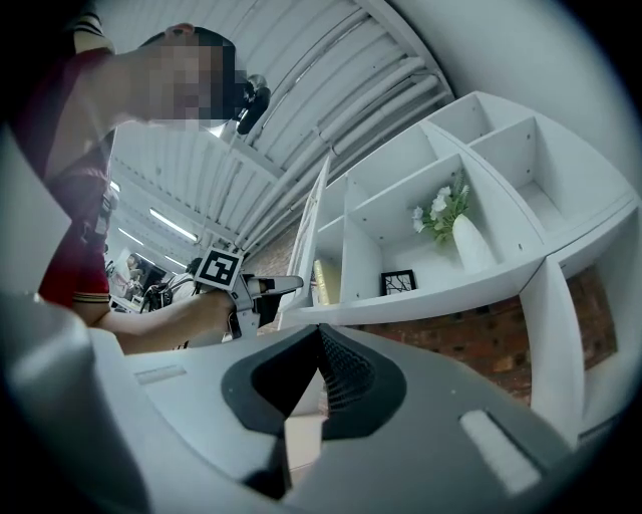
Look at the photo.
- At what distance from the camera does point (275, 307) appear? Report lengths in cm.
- Maybe 29.0 cm.
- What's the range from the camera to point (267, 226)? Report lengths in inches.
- Point (267, 226) sits about 82.9 in away.
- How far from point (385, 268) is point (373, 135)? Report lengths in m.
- About 1.098 m apart.
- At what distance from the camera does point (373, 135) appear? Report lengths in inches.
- About 39.2 in from the camera.
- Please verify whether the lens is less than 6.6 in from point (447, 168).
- No
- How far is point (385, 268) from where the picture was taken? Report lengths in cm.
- I'd estimate 57.0 cm.
